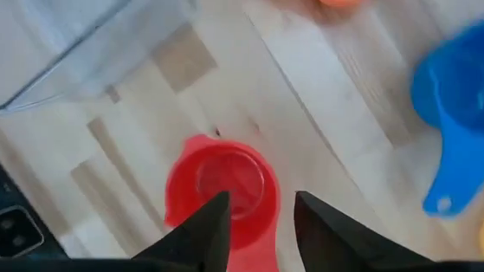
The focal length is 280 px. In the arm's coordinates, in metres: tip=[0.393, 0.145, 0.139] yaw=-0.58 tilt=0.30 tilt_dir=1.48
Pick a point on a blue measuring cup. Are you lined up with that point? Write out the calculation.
Blue measuring cup: pixel (461, 81)
Spot straight below the gripper: (273, 162)
Error right in the image: about 0.149 m
Error up in the image: about 0.069 m
Image right, in the arm's axes = (cos(yaw), sin(yaw)) = (cos(-0.58), sin(-0.58)) = (0.836, -0.548)
Image up, in the arm's axes = (-sin(yaw), cos(yaw)) = (0.548, 0.836)
Move = error right * image right + error up * image up = 0.149 * (0.836, -0.548) + 0.069 * (0.548, 0.836) = (0.162, -0.024) m
New position = tip + move = (0.393, 0.145) + (0.162, -0.024) = (0.555, 0.121) m
Length of the move = sqrt(0.162^2 + (-0.024)^2) = 0.164 m
Lined up (within 0.02 m)? 0.164 >= 0.02, so no
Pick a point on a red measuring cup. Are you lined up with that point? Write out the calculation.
Red measuring cup: pixel (219, 165)
Spot straight below the gripper: (273, 162)
Error right in the image: about -0.047 m
Error up in the image: about -0.002 m
Image right, in the arm's axes = (cos(yaw), sin(yaw)) = (cos(-0.58), sin(-0.58)) = (0.836, -0.548)
Image up, in the arm's axes = (-sin(yaw), cos(yaw)) = (0.548, 0.836)
Move = error right * image right + error up * image up = -0.047 * (0.836, -0.548) + (-0.002) * (0.548, 0.836) = (-0.040, 0.024) m
New position = tip + move = (0.393, 0.145) + (-0.040, 0.024) = (0.353, 0.169) m
Length of the move = sqrt((-0.040)^2 + 0.024^2) = 0.047 m
Lined up (within 0.02 m)? 0.047 >= 0.02, so no
